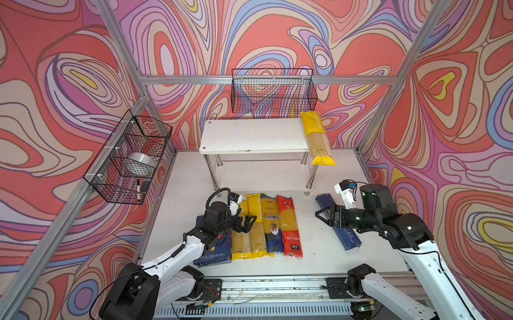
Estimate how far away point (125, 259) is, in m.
0.810
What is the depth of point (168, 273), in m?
0.473
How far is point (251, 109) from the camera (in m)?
1.072
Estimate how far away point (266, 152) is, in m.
0.750
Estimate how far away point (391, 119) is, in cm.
102.4
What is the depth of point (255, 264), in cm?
81.8
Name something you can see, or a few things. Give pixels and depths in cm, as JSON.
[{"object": "blue Barilla rigatoni box", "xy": [220, 252], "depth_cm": 77.3}, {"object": "silver tape roll", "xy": [139, 159], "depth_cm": 74.8}, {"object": "white two-tier shelf", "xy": [280, 135], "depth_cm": 80.2}, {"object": "blue Ankara spaghetti bag", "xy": [272, 218], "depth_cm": 91.3}]
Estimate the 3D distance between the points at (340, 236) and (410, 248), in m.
0.456
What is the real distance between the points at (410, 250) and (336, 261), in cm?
45.4
